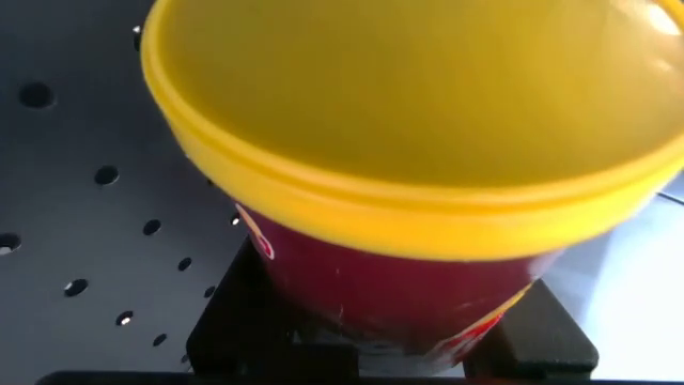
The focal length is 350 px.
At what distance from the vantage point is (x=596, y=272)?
0.245m

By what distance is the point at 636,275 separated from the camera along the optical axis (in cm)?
24.4

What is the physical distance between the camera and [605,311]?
0.227m

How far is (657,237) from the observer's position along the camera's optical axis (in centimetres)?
26.5

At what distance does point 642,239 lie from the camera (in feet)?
0.866

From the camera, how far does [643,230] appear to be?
0.269 metres

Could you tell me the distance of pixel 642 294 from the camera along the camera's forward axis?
23.5 centimetres

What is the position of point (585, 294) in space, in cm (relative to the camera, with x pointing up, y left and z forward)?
(-6.5, -16.2, 23.4)

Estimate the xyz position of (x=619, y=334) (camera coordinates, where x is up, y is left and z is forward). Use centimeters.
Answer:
(-8.5, -17.2, 21.7)

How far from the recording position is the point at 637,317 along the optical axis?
0.225 metres

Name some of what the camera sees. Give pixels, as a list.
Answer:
- can (428,140)
